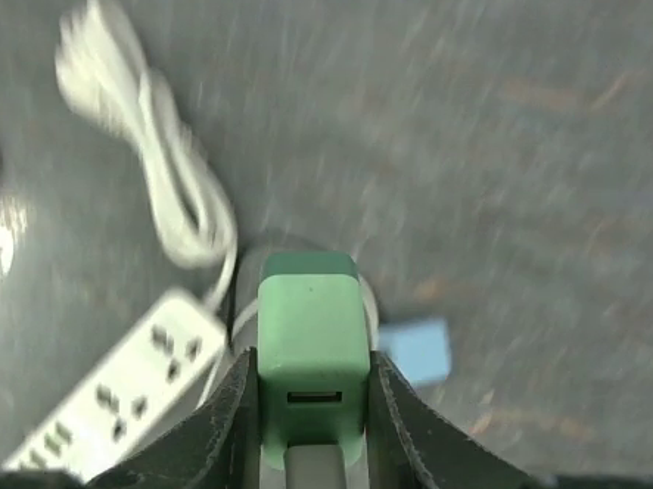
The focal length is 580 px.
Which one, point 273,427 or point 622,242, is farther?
point 622,242

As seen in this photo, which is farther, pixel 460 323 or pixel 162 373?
pixel 460 323

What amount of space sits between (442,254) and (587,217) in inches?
5.04

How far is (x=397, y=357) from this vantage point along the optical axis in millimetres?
390

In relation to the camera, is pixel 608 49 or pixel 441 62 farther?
pixel 608 49

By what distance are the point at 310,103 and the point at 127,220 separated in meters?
0.15

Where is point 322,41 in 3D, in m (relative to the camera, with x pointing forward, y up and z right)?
(0.422, 0.144, -0.003)

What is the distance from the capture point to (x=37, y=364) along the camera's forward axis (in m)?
0.37

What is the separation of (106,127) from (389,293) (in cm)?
22.6

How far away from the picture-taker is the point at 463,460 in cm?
7.8

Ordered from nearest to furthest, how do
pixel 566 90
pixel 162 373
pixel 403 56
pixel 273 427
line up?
pixel 273 427
pixel 162 373
pixel 403 56
pixel 566 90

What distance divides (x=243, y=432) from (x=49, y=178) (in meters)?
0.34

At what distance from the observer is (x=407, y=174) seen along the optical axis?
431mm

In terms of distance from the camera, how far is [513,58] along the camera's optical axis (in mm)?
454

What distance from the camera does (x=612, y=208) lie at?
468 millimetres

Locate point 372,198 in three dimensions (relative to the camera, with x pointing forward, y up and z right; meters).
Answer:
(0.424, 0.033, 0.033)

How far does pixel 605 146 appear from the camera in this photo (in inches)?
18.44

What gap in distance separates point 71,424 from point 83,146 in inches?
7.07

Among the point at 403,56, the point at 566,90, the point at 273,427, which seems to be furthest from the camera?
the point at 566,90

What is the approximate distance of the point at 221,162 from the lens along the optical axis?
40.2 centimetres

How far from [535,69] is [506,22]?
4.3 cm

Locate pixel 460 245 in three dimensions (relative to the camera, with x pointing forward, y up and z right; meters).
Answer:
(0.438, -0.001, 0.101)

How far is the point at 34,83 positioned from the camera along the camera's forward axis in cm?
37.9
